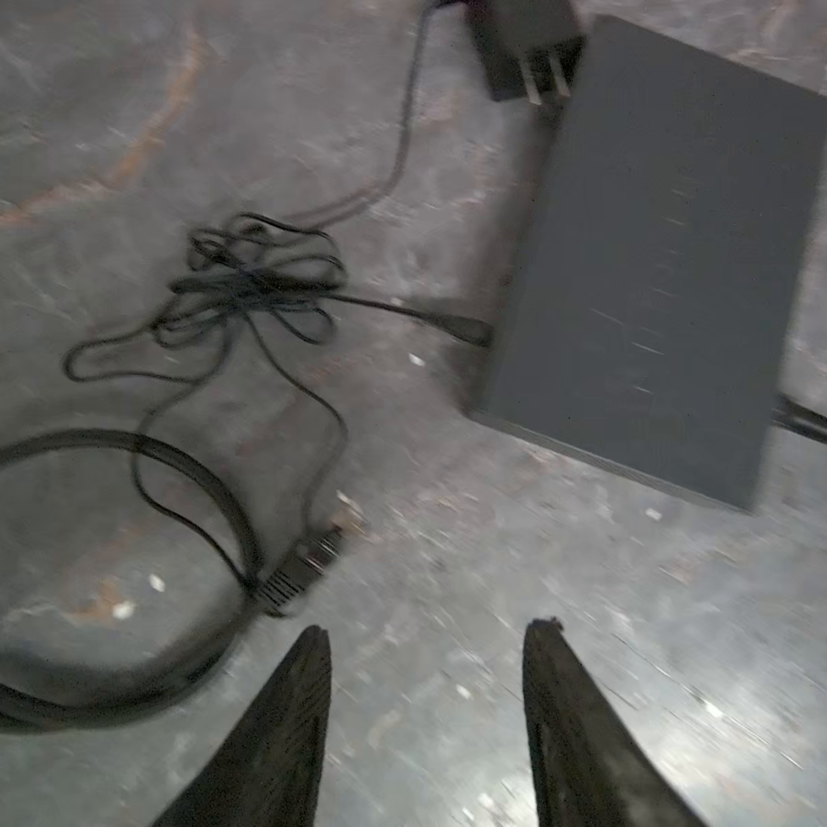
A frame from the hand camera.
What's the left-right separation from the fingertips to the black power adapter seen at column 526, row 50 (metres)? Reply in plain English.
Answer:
Something like 0.042 m to the right.
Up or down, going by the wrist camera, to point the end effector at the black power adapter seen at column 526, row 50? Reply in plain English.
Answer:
Up in the wrist-cam view.
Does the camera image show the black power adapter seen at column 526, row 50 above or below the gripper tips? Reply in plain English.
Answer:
The black power adapter seen at column 526, row 50 appears above the gripper tips in the camera image.
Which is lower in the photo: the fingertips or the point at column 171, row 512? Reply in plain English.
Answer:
The fingertips are lower in the photo.
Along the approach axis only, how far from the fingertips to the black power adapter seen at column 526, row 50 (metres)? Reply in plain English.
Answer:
About 0.159 m.
